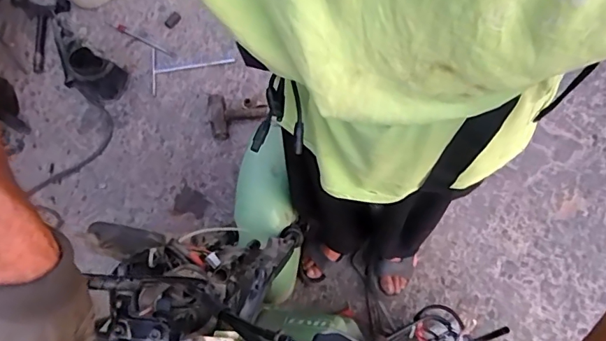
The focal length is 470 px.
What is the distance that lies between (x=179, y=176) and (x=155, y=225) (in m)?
0.17

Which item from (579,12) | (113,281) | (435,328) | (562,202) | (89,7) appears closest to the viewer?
(579,12)

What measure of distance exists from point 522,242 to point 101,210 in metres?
1.25

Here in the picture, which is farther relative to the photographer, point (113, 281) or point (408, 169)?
point (408, 169)

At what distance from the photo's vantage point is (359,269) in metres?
1.33

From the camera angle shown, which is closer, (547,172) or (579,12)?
(579,12)

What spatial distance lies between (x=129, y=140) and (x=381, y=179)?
1154 mm

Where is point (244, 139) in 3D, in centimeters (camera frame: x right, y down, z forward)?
(-18.5, -9.7, 147.3)

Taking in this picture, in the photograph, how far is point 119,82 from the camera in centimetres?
150.7

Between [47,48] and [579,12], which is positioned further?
[47,48]

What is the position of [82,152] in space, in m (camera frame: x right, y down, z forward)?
(-0.712, -0.057, 1.509)

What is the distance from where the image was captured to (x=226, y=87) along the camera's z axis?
5.066 feet

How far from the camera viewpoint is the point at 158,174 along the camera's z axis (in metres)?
1.46

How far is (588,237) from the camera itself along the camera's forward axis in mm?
1322

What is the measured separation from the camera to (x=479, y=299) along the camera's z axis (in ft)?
4.20

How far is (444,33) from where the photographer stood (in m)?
0.29

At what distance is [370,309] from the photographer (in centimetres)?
128.6

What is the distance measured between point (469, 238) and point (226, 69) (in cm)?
93.4

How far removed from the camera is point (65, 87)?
160.4 cm

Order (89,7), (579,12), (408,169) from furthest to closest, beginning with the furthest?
(89,7) → (408,169) → (579,12)

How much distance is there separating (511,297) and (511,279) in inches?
2.03

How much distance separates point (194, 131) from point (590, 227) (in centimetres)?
120.9

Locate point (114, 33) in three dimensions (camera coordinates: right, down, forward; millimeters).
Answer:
(-673, -488, 1669)
